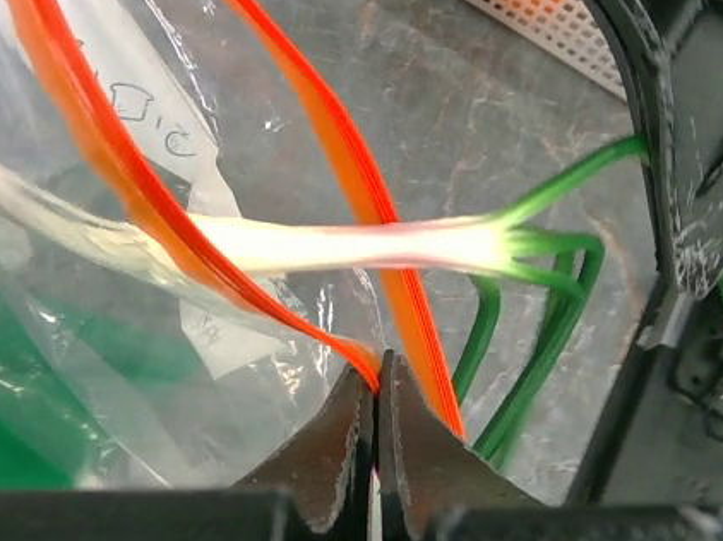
How far are the spot at pixel (607, 4) and the spot at pixel (110, 403) from each other?
[A] 15.9 centimetres
[B] 50.0 centimetres
[C] 28.1 centimetres
-> C
I'm trying to figure out if the spot at pixel (607, 4) or the spot at pixel (76, 428) is closer to the camera. Which?
[A] the spot at pixel (607, 4)
[B] the spot at pixel (76, 428)
-> A
Any idea how far the spot at pixel (35, 495) is from the spot at pixel (422, 425)?
[A] 7.5 centimetres
[B] 15.7 centimetres
-> A
Which is the more faraway one, the spot at pixel (639, 389) or the spot at pixel (422, 425)?
[A] the spot at pixel (639, 389)
[B] the spot at pixel (422, 425)
-> A
Give the depth of the spot at pixel (614, 451) relative to the camera.
[A] 22.6 centimetres
[B] 40.7 centimetres
-> B
What margin of depth does the spot at pixel (110, 403) have over the spot at pixel (35, 495)?
[A] 164.4 centimetres
[B] 52.8 centimetres
[C] 93.2 centimetres
[D] 30.0 centimetres
-> D
Next, the distance between the spot at pixel (639, 389) and the spot at pixel (76, 428).
[A] 33.3 centimetres
[B] 67.3 centimetres
-> A
